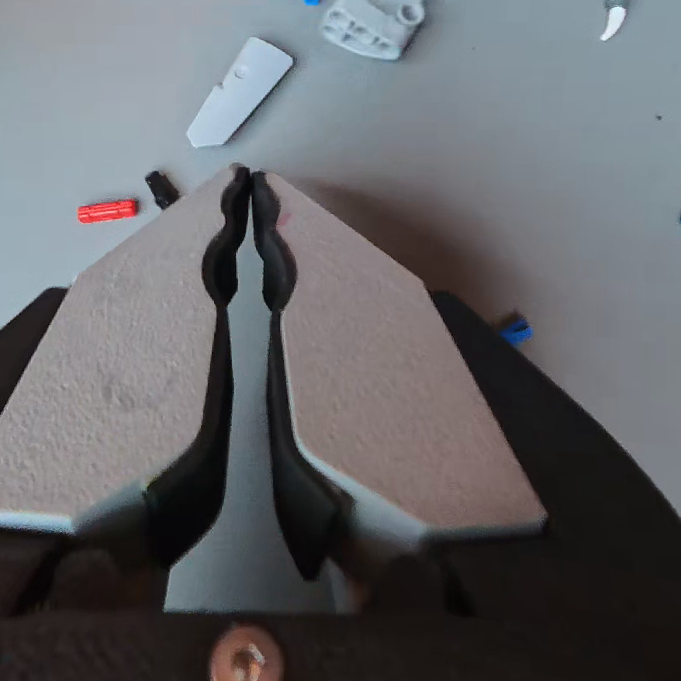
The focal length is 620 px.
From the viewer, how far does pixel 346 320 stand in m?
0.091

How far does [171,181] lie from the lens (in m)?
0.165

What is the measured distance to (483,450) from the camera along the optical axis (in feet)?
0.256

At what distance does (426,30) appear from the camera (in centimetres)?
17.8

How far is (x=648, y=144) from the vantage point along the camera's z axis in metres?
0.178
